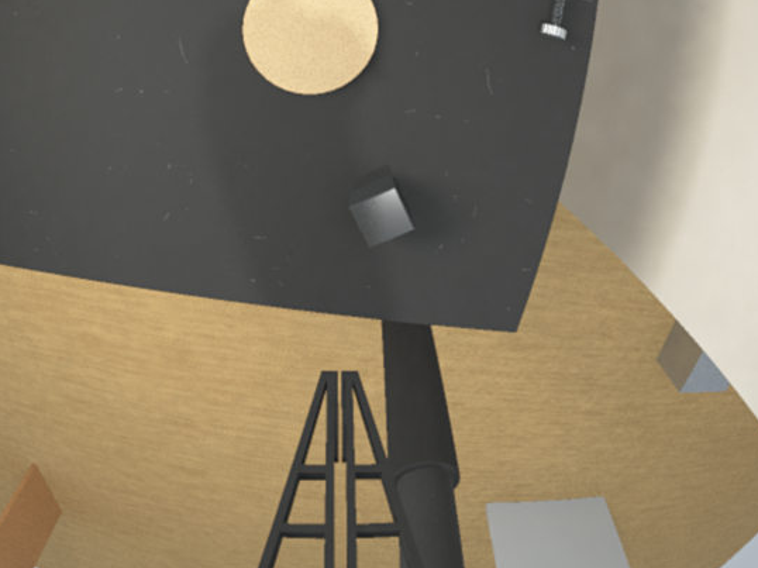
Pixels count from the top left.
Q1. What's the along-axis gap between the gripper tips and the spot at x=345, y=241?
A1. ~22.9 cm.

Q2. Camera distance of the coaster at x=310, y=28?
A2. ~31.4 cm.

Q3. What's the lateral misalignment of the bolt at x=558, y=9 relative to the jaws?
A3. 17.0 cm right.

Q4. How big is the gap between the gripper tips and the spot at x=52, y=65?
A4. ~38.4 cm.

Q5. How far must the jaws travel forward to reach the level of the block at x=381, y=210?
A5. ~20.4 cm.

